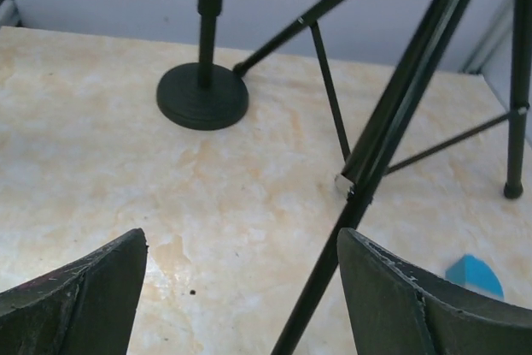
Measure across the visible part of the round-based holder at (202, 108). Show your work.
Real size ≈ 10.6 cm
Edges: (156, 91), (248, 102)
Size in the image = √((248 − 156)² + (102 − 91)²) = 93 px
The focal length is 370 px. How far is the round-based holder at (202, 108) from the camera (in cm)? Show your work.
Depth = focal length × real size / size in the image = 370 × 10.6 / 93 = 42.2 cm
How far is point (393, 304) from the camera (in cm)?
9.4
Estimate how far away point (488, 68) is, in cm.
59.9
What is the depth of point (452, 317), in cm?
6.8
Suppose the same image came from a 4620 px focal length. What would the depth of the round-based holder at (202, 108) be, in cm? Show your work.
Depth = focal length × real size / size in the image = 4620 × 10.6 / 93 = 526.6 cm
